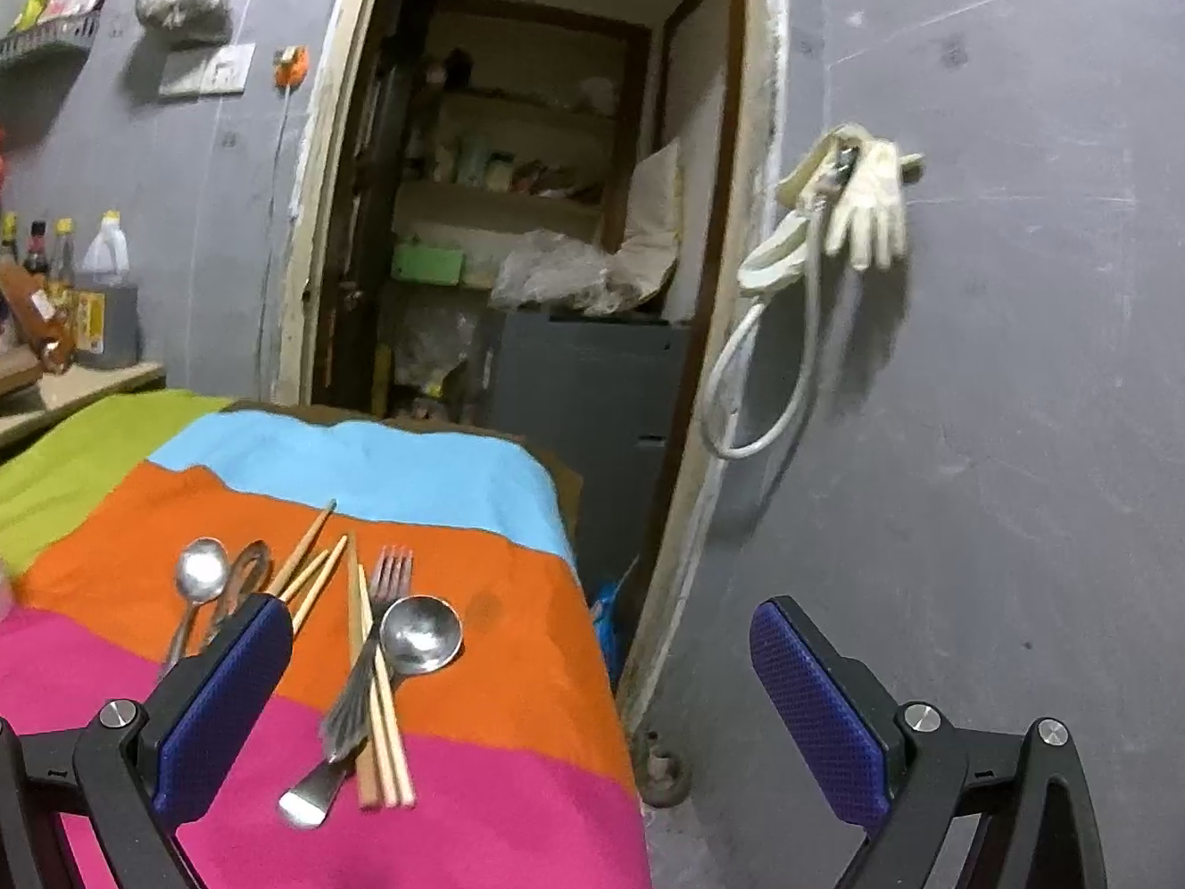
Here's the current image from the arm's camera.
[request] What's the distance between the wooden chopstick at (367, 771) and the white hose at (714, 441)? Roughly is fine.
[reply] Somewhere around 28 inches.
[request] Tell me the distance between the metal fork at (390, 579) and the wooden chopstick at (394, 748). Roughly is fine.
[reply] Approximately 6 inches.
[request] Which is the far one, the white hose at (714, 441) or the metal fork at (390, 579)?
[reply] The white hose is further.
